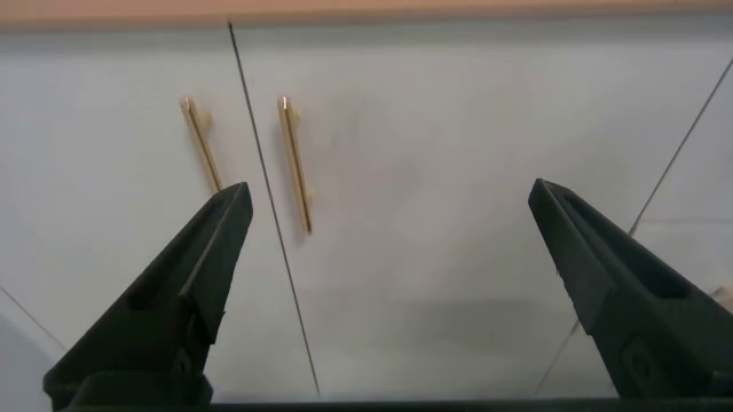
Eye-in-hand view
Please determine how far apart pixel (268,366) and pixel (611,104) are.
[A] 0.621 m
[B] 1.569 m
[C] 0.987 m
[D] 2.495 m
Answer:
[A]
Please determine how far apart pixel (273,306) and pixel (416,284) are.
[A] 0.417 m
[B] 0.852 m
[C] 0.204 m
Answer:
[C]
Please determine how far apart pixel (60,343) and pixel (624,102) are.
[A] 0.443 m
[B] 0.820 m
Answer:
[B]
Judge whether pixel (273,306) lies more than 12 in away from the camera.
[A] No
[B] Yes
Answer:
[B]
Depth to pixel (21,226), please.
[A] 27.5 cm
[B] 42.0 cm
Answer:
[B]
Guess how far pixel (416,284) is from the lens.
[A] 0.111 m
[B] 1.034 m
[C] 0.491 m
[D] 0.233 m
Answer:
[C]
